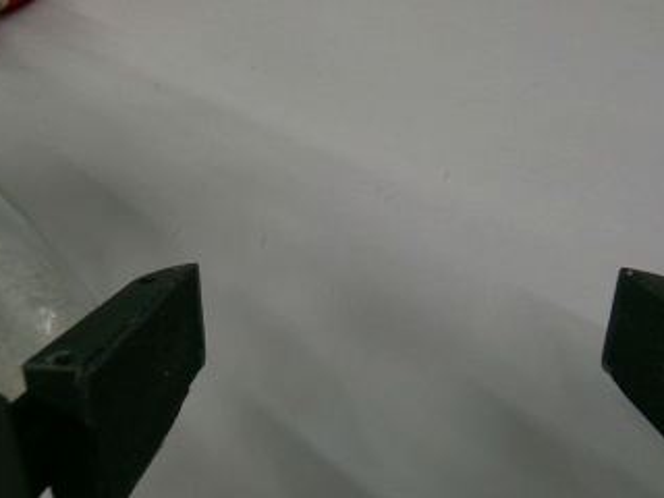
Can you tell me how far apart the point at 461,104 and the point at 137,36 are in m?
0.21

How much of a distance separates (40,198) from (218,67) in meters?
0.12

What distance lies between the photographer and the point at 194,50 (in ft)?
0.88

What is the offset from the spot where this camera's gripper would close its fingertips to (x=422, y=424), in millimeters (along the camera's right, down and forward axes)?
(8, 39, 3)

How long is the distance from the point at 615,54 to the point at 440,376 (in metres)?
0.21

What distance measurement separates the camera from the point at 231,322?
0.14 meters

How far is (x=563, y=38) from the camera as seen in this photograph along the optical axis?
24.2cm

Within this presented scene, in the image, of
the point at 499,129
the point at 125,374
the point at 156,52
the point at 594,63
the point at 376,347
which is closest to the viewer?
the point at 125,374

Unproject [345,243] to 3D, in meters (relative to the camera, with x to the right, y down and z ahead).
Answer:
(0.005, -0.002, 0.157)

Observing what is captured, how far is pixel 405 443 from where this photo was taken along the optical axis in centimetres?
11.2

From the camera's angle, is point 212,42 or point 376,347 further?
point 212,42

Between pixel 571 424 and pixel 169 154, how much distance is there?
18.2 centimetres

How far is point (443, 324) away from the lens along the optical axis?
0.435ft

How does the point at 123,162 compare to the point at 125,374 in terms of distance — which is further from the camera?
the point at 123,162

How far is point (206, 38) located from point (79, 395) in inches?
10.57

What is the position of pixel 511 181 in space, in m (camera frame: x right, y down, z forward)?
(0.069, -0.026, 0.170)

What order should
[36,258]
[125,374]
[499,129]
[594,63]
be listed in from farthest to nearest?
1. [594,63]
2. [499,129]
3. [36,258]
4. [125,374]

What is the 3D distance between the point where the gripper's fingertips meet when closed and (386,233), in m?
0.05

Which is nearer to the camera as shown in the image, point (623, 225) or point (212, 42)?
point (623, 225)

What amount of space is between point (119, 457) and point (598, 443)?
0.10m

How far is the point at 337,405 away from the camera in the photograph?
12.0cm

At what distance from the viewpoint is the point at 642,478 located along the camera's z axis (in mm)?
100

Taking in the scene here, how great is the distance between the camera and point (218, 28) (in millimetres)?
288

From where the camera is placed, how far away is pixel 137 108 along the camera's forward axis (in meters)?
0.23

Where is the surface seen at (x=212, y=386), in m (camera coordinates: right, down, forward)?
(-0.033, 0.039, 0.128)

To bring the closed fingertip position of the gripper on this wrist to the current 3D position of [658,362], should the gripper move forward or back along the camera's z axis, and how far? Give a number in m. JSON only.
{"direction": "back", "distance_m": 0.039}

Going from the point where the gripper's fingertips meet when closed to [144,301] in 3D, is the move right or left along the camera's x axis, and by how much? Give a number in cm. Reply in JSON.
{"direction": "left", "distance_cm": 4.6}
